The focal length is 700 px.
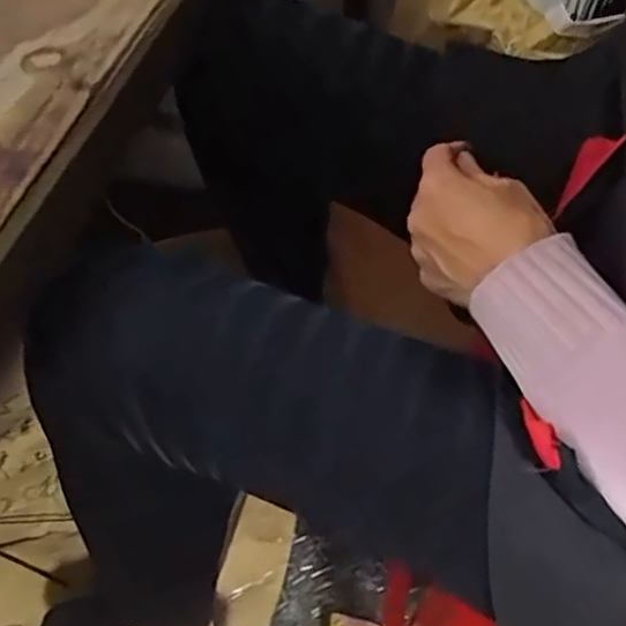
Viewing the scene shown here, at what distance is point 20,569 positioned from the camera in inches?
35.91

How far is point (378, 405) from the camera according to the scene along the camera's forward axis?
343 mm

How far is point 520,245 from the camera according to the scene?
0.364 meters

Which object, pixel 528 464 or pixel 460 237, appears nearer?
pixel 528 464

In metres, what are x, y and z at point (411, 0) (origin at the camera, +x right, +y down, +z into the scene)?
(0.090, -0.283, 0.629)

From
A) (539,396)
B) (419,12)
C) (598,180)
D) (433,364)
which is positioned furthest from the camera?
(419,12)

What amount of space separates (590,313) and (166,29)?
0.281 metres

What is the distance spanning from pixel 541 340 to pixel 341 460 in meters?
0.110

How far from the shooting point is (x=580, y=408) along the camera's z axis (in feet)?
1.053

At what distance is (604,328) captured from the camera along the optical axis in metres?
0.319

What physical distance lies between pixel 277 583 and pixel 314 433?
0.657 metres

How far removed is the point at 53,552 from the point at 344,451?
29.09 inches

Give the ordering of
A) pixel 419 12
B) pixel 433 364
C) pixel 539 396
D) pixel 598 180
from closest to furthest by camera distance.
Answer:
pixel 539 396 < pixel 433 364 < pixel 598 180 < pixel 419 12

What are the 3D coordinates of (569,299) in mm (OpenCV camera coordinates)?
(119, -6, 327)

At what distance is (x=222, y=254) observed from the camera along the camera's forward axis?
65.1 cm

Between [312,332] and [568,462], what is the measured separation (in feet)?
0.441

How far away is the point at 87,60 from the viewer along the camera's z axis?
0.376 m

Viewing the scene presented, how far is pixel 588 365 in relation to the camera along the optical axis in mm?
321

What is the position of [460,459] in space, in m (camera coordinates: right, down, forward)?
(0.071, 0.070, 0.342)

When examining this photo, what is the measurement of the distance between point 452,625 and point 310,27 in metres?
0.432

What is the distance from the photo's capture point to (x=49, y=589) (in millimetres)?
867

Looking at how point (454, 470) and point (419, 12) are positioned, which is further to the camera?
point (419, 12)

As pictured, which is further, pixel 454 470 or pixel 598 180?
pixel 598 180
